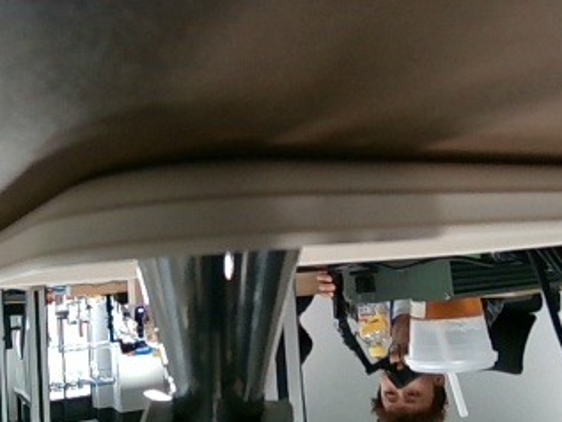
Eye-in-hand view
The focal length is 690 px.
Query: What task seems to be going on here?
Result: The exact task isn't clear, but it seems to involve handling a shiny metal object close to the camera.
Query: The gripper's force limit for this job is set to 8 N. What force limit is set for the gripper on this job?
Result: The gripper's force limit is set to 8 N.
Query: please estimate depth for the spot at pixel (396, 208)
Answer in centimetres. Digits only.
Result: 10.8
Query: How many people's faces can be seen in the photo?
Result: One face can be seen, partly in view and upside down.
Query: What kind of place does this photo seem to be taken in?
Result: It seems to be an indoor room, such as a workshop or lab, with bright windows in the background.
